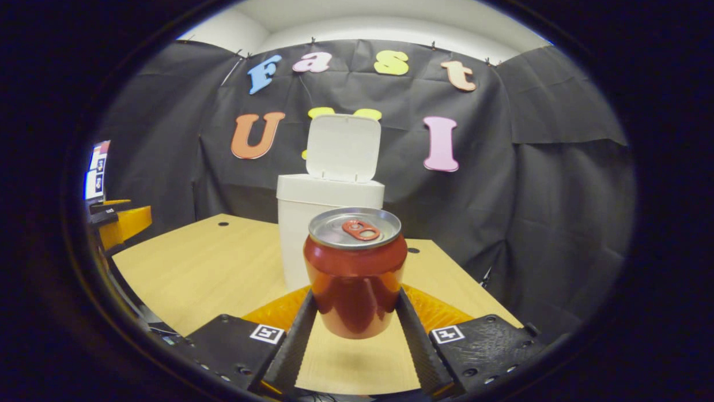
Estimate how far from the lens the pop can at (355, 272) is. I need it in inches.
It's roughly 3.3 inches from the lens.
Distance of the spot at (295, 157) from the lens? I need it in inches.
About 32.5 inches from the camera.
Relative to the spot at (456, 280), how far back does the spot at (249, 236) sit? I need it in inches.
It's 7.5 inches farther away.
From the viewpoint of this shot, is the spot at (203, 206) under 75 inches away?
Yes
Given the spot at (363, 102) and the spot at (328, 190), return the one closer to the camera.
It's the spot at (328, 190).
